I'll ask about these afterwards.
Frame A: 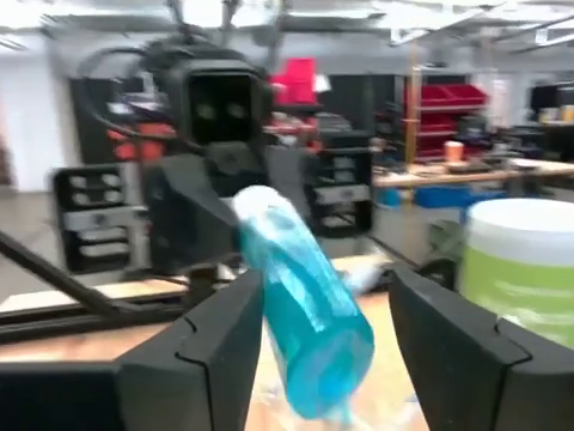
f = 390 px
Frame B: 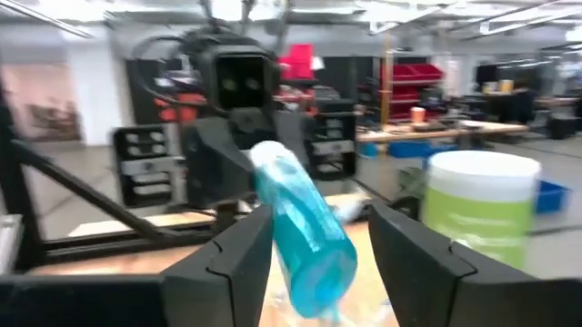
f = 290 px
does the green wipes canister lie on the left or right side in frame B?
Right.

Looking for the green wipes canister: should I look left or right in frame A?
Right.

